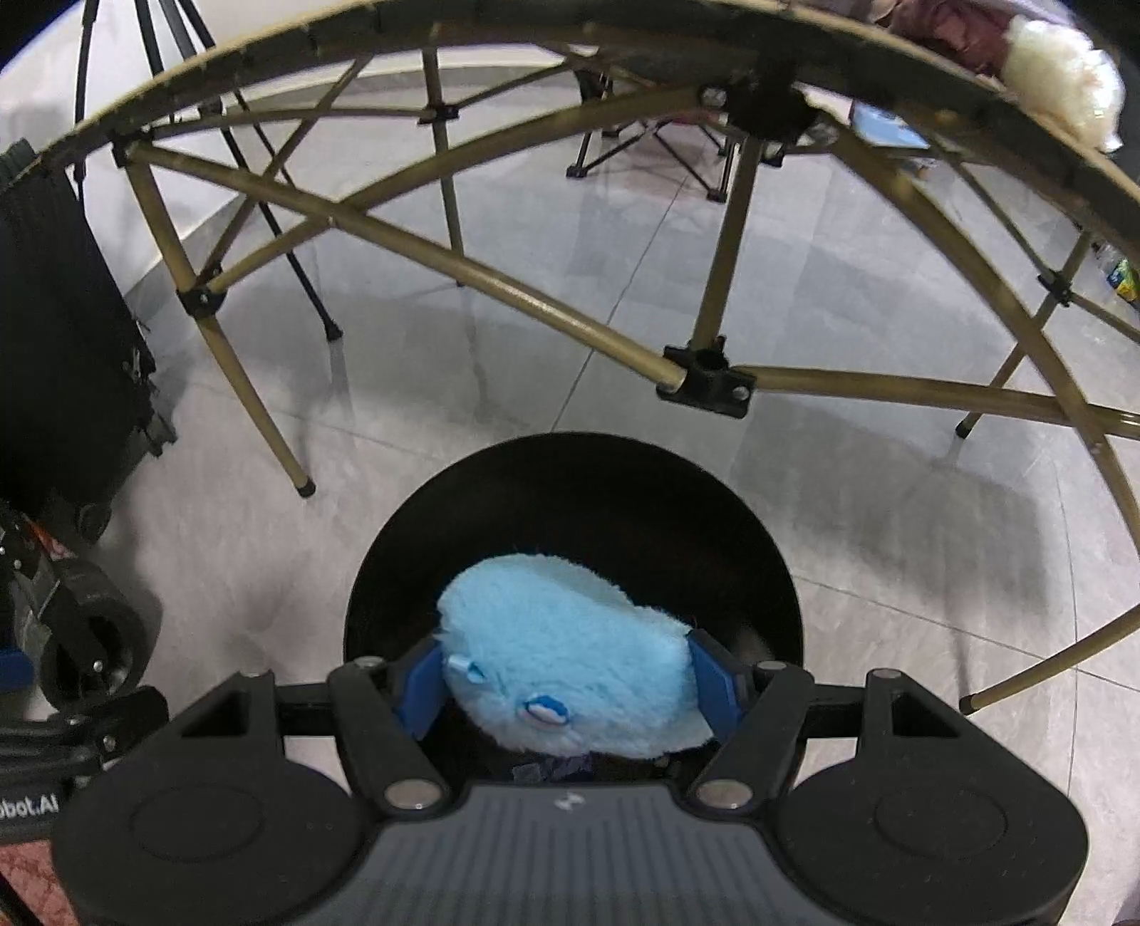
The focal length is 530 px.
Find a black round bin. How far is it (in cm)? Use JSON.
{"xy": [571, 499], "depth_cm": 32.9}
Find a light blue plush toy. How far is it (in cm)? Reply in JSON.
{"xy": [563, 677], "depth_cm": 11.6}
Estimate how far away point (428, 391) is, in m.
0.67
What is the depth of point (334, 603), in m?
0.53
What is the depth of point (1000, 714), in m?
0.45
